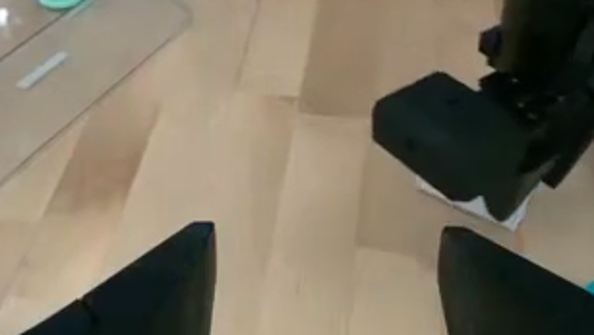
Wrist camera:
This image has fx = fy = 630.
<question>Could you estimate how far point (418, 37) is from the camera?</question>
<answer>474 mm</answer>
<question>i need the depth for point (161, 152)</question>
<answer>404 mm</answer>
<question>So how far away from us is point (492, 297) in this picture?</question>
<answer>86 mm</answer>
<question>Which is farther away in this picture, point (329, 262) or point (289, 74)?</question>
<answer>Point (289, 74)</answer>
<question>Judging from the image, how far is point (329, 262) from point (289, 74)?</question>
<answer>154 mm</answer>
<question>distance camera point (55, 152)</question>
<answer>404 mm</answer>
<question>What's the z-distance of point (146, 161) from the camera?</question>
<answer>400 mm</answer>
